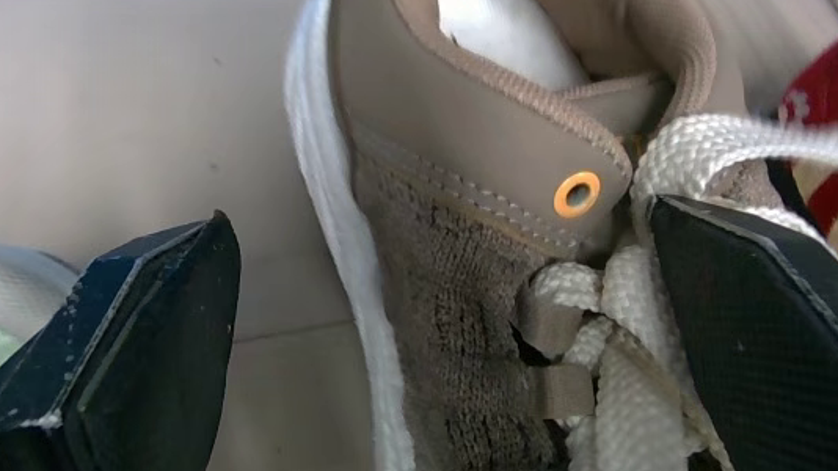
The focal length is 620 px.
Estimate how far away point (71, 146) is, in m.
0.19
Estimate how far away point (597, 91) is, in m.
0.10
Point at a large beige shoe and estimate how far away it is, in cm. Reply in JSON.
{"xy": [470, 181], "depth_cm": 9.1}
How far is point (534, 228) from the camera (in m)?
0.09
